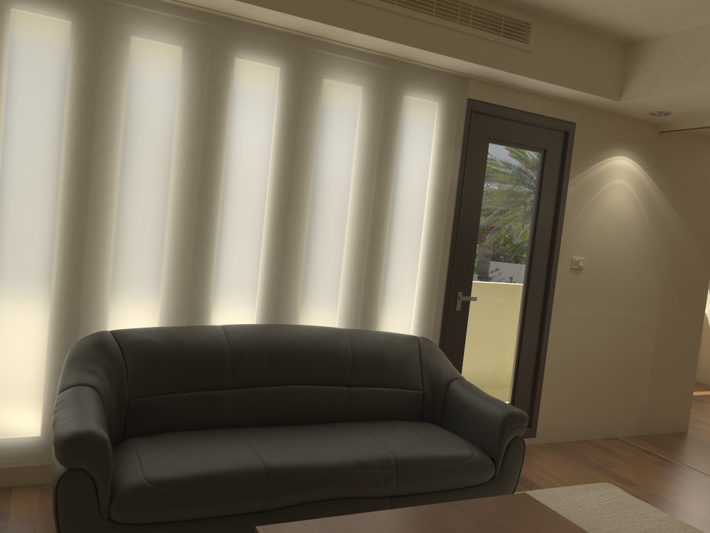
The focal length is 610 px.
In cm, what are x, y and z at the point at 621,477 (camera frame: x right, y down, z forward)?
(185, 146, 426)

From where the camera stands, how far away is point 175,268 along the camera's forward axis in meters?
3.41

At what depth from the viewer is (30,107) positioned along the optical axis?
3.03 m

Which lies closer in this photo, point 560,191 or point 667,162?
point 560,191

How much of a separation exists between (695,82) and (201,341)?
3372mm

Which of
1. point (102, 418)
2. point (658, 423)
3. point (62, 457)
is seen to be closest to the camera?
point (62, 457)

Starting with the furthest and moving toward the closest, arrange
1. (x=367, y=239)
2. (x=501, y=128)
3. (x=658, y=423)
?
(x=658, y=423), (x=501, y=128), (x=367, y=239)

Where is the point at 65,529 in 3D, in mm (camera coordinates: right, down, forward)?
(-1098, 998, 2332)

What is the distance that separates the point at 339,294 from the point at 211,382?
1.06 metres

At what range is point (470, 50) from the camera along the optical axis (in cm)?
377

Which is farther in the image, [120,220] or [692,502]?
[692,502]

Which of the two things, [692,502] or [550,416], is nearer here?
[692,502]

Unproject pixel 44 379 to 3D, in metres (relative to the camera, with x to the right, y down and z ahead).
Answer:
(-1.61, 0.59, 3.18)

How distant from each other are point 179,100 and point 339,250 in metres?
1.28

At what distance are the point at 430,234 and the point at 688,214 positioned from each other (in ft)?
8.57

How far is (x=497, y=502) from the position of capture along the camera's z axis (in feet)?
8.13

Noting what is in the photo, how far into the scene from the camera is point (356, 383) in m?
3.50

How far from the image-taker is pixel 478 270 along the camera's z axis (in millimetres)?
4416

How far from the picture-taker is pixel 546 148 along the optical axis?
178 inches

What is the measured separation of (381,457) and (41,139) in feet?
7.49

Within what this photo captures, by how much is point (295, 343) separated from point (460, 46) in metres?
2.04

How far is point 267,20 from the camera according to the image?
339 cm

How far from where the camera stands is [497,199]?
443 cm
